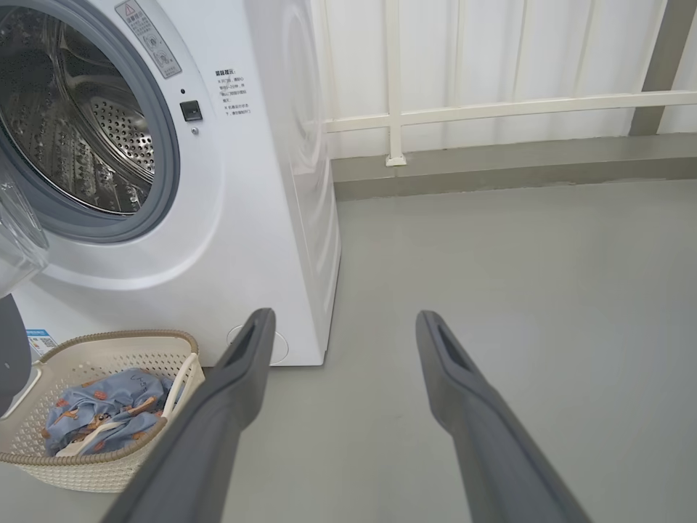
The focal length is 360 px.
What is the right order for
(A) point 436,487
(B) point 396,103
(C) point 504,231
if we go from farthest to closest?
1. (B) point 396,103
2. (C) point 504,231
3. (A) point 436,487

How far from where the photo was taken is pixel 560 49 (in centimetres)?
103.5

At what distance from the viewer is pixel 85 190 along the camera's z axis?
0.551 m

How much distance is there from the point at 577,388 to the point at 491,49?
0.975 m

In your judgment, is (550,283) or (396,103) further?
(396,103)

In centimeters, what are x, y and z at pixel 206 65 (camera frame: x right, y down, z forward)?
(-14.6, -20.3, 35.8)

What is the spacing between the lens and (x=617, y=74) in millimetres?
1056

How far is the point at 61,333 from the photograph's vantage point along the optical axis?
60.8 centimetres

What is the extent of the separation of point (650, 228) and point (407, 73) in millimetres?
775

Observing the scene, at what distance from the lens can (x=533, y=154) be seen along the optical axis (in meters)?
1.145

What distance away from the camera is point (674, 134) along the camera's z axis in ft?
3.719

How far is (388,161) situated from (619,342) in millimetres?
817

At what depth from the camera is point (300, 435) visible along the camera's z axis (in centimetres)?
52.4

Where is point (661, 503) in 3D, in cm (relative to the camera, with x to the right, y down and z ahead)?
(35.2, 27.3, 39.3)

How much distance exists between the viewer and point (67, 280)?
53.7 centimetres

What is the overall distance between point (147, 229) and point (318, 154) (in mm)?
317

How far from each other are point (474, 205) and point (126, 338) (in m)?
0.928

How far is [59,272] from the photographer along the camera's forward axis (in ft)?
1.759

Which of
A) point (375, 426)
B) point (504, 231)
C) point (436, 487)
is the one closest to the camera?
point (436, 487)

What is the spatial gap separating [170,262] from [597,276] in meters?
0.793

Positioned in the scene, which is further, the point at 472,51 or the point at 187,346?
the point at 472,51

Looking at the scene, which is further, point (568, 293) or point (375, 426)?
point (568, 293)

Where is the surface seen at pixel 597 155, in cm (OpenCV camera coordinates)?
(74.3, -31.6, 107.5)
